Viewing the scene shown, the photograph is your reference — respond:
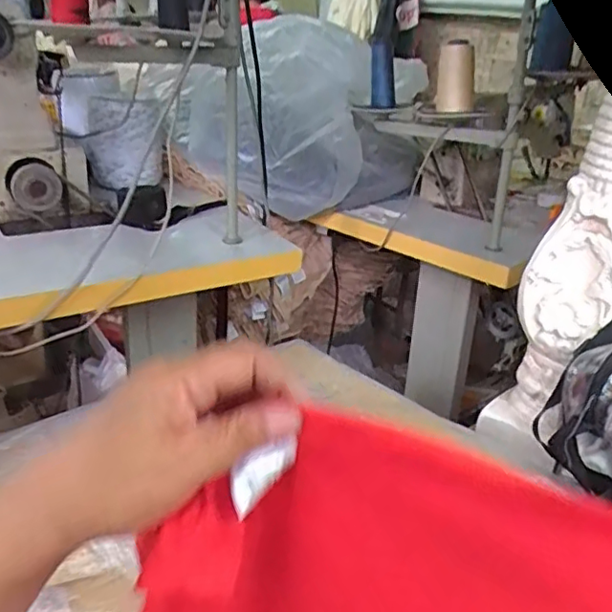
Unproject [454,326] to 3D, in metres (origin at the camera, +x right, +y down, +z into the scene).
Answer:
(0.286, 0.040, 1.154)

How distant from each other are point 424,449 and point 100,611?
35.3 centimetres

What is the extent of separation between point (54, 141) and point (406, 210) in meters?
0.678

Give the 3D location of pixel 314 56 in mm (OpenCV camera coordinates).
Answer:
(14, -436, 1051)

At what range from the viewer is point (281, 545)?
281 millimetres

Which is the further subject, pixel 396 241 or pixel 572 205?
pixel 396 241

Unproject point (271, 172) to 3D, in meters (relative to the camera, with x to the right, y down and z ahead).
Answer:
(-0.062, -0.235, 1.058)

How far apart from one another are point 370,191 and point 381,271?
380 mm

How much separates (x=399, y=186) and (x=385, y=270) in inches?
11.47

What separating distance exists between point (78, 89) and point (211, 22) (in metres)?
0.538

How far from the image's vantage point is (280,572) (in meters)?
0.285

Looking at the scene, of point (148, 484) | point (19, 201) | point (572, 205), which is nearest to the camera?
point (148, 484)

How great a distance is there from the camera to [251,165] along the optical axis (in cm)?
106.6

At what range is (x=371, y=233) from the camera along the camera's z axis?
3.864 feet

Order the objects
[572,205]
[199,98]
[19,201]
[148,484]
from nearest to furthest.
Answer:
[148,484], [572,205], [19,201], [199,98]

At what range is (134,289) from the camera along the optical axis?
30.53 inches

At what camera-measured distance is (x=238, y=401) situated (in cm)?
26.1

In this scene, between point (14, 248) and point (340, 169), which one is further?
point (340, 169)

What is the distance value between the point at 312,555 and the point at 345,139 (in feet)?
2.890

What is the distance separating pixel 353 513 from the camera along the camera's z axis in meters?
0.260

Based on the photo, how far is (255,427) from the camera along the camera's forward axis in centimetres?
25.8

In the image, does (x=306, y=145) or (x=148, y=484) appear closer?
(x=148, y=484)

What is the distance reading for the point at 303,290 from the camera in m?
1.297
